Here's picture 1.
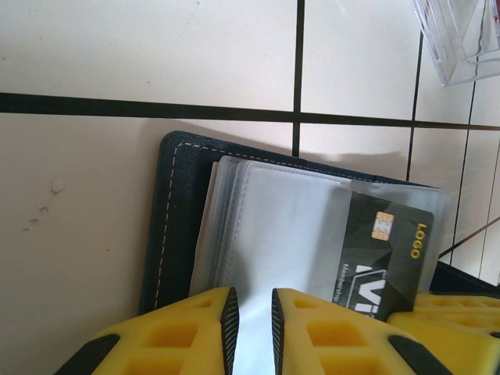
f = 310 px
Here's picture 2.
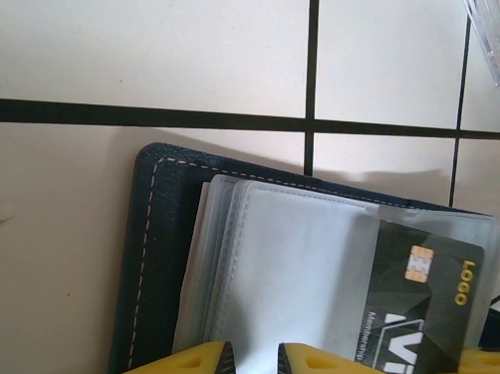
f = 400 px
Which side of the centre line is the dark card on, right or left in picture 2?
right
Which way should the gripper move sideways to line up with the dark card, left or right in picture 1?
right
